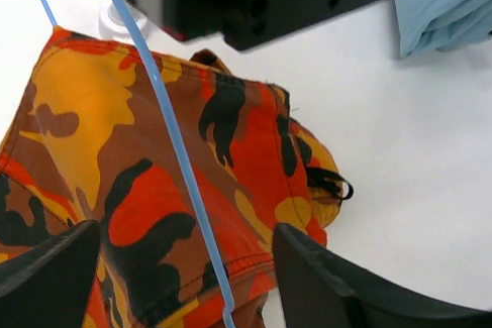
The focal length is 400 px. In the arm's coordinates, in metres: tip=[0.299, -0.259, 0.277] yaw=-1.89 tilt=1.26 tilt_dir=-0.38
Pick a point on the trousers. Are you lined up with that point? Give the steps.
Trousers: at (85, 118)
Going straight down, the gripper lands at: (169, 257)
Gap right in the image: about -0.052 m
Gap up in the image: about 0.083 m
Image right, in the arm's axes = (cos(yaw), sin(yaw)) = (cos(-1.89), sin(-1.89)) = (-0.314, -0.949)
Image up, in the arm's axes = (-sin(yaw), cos(yaw)) = (0.949, -0.314)
Move = gap right * image right + gap up * image up = -0.052 * (-0.314, -0.949) + 0.083 * (0.949, -0.314) = (0.095, 0.023) m
New position = tip + move = (0.299, -0.259) + (0.095, 0.023) = (0.394, -0.236) m
Length of the move = sqrt(0.095^2 + 0.023^2) = 0.098 m
Lined up (within 0.02 m)? 0.098 >= 0.02, so no
